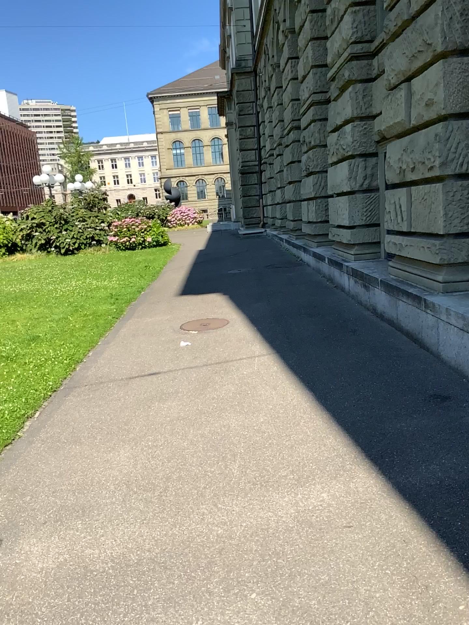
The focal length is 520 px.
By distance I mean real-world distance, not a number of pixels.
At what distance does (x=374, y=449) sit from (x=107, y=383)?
8.91ft

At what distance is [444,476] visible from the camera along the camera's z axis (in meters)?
2.77

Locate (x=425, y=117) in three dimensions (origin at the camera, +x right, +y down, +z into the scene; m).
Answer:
(1.74, -1.71, 4.72)

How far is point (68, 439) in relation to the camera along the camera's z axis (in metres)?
3.76

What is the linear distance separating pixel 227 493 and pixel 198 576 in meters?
0.67

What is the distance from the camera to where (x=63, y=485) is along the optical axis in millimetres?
3115

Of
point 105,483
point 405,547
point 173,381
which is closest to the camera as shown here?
point 405,547

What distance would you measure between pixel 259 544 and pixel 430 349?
2961 mm

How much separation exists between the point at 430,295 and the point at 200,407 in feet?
7.91

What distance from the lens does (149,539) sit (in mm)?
2535

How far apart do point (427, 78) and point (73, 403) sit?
4.28 m

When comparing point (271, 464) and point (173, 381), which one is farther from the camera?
point (173, 381)

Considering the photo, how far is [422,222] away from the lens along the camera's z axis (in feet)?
16.1

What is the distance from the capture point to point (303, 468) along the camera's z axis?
3.06 meters

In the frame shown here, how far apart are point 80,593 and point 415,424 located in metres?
2.23

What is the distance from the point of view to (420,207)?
4.93 metres

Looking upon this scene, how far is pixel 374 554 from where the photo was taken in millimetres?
2250

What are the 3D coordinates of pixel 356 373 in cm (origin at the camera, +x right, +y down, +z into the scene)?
(106, 58, 447)

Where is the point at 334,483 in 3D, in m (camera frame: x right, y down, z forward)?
(0.56, 0.98, 2.86)

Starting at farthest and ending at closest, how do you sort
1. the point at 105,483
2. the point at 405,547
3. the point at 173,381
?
1. the point at 173,381
2. the point at 105,483
3. the point at 405,547

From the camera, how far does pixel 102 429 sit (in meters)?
3.89

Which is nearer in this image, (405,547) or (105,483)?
(405,547)
